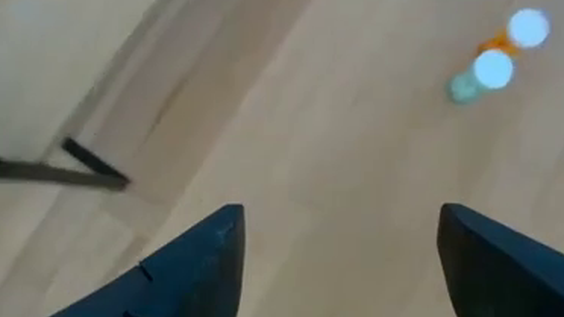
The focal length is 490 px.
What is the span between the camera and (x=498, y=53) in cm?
33.5

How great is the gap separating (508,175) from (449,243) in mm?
329

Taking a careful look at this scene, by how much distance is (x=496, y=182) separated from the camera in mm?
387

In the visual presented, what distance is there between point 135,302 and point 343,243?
1.075ft

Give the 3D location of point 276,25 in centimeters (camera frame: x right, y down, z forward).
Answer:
(-0.4, -10.8, 39.4)

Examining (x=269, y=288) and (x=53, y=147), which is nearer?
(x=53, y=147)

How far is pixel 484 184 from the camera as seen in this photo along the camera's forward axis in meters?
0.387

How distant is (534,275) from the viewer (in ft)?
0.232

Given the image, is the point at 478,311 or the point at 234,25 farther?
the point at 234,25

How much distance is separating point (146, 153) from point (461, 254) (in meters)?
0.328

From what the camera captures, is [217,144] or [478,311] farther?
[217,144]

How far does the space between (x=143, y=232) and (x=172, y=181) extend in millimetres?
45

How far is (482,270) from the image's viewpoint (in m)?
0.081

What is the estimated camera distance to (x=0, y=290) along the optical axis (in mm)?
376

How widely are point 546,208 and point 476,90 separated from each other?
0.378ft

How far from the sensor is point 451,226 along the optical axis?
95mm

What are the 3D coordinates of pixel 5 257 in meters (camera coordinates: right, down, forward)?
(-0.211, 0.075, 0.377)

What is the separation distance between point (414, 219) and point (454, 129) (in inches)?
3.09

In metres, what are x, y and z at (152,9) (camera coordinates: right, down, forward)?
(-0.064, -0.074, 0.243)

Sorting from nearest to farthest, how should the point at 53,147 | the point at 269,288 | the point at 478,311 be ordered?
the point at 478,311 → the point at 53,147 → the point at 269,288

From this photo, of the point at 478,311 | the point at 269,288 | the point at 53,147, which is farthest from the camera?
the point at 269,288

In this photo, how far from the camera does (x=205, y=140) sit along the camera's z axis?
1.269 feet

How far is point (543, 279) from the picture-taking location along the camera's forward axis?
0.069m
